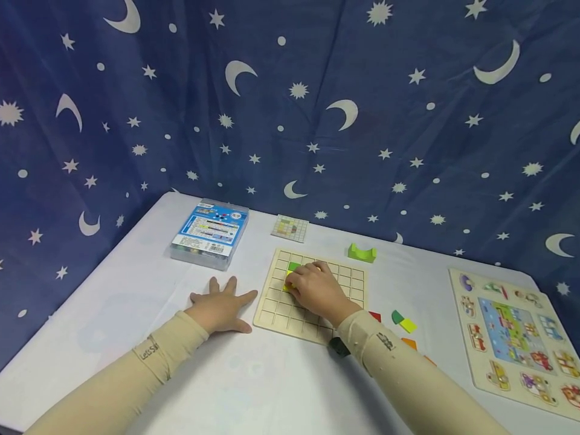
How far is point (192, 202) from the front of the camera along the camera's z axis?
780mm

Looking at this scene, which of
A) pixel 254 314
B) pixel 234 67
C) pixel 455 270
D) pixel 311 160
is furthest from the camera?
pixel 455 270

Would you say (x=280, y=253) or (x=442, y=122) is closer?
(x=442, y=122)

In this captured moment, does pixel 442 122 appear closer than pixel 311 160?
Yes

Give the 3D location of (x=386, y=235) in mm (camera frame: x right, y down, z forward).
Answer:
(257, 54, 801)

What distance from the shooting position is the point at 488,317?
671 millimetres

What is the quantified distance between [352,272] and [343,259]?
0.044 metres

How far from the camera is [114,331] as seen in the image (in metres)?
0.486

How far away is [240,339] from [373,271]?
0.360m

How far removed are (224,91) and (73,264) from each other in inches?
18.20

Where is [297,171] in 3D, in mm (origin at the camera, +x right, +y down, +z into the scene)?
(18, -120, 679)

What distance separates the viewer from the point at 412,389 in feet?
1.217

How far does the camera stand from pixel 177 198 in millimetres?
775

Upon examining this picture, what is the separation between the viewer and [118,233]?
25.11 inches

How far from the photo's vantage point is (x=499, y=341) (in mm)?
628

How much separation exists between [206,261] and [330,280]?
0.265m

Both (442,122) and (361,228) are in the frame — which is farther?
(361,228)

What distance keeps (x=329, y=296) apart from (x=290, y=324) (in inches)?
4.75

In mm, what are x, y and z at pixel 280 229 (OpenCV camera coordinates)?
(-26, 35, 770)

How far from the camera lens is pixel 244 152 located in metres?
0.654

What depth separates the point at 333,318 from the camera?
1.618 feet

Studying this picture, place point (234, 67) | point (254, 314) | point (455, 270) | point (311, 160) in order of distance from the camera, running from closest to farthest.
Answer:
1. point (234, 67)
2. point (254, 314)
3. point (311, 160)
4. point (455, 270)

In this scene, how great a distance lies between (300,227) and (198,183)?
0.304 meters
